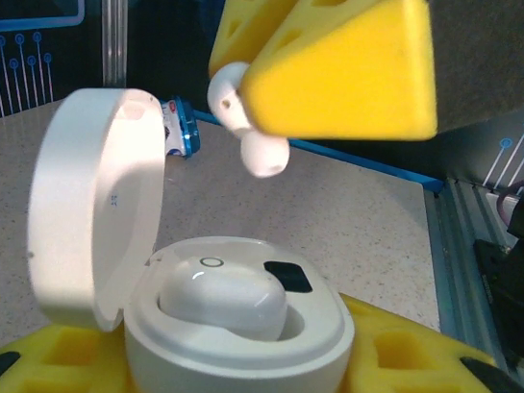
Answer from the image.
When swapping the smooth white seated earbud @ (213, 291) and the lid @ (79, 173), which object travels toward the right of the frame: the smooth white seated earbud @ (213, 291) or the lid?
The lid.
From the camera's view, does putting your hand on the right side of the lid and pushing move the lid toward the smooth white seated earbud @ (213, 291)?
No.
